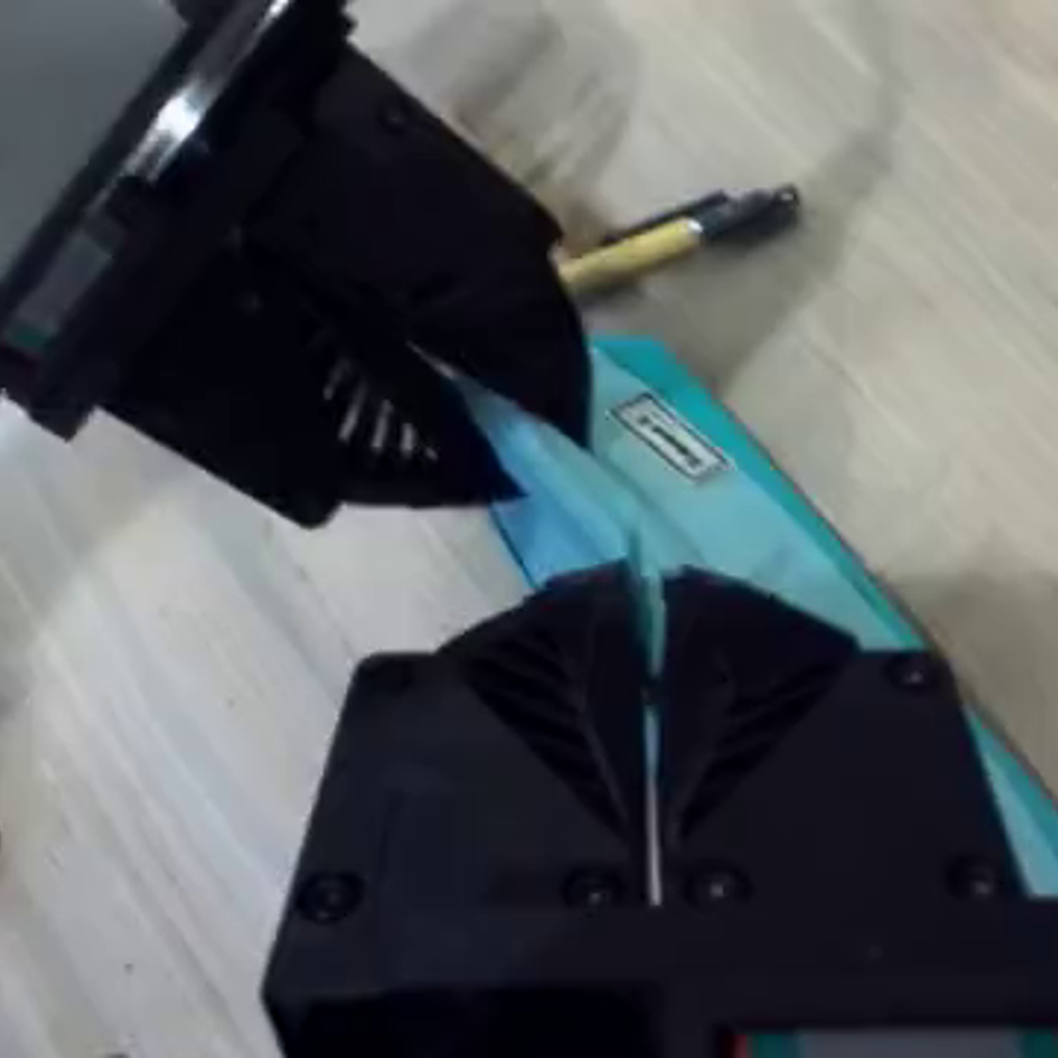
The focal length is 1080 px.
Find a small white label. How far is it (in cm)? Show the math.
Pixel: (645, 415)
Endpoints: (627, 400), (712, 472)
Apparent size = √((712 − 627)² + (472 − 400)²) = 111 px
Actual size ≈ 3.2 cm
Distance from the camera = focal length × actual size ÷ apparent size = 1080 × 3.2 ÷ 111 = 31.1 cm
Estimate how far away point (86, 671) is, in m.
0.381
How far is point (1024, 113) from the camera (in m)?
0.326
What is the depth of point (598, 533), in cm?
24.6
